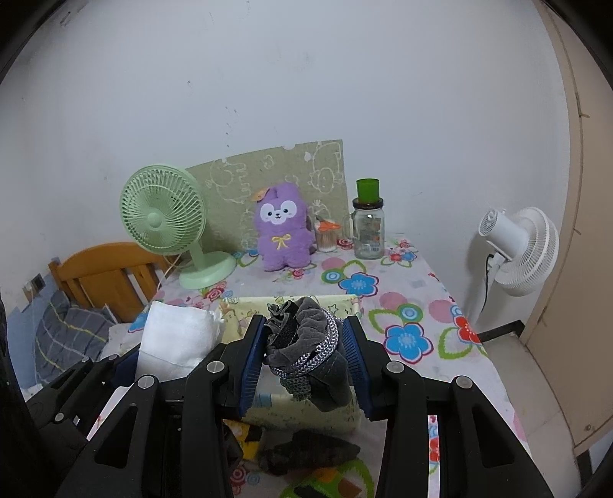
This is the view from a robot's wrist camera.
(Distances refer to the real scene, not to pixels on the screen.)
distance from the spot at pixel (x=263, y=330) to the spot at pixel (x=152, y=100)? 740mm
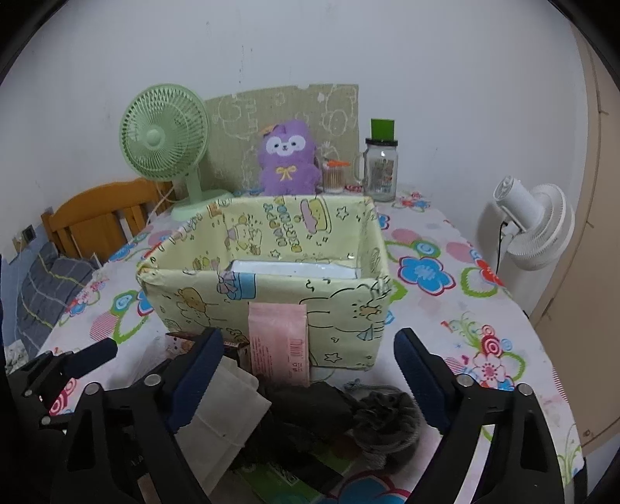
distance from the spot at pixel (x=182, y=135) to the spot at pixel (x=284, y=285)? 401mm
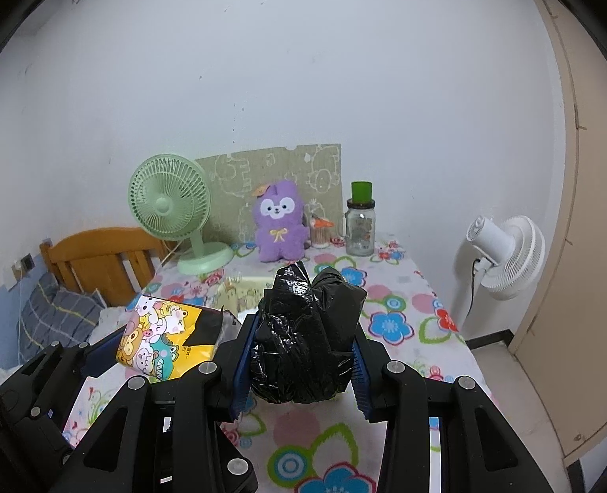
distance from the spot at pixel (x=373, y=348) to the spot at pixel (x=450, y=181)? 760mm
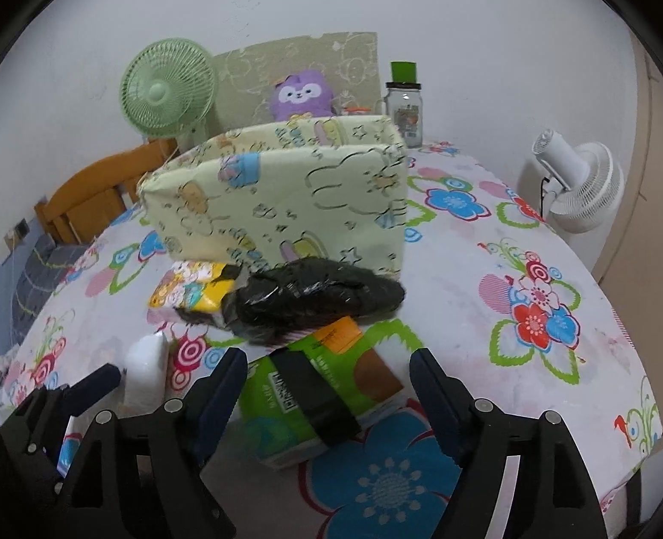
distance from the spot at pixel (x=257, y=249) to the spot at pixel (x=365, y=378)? 115mm
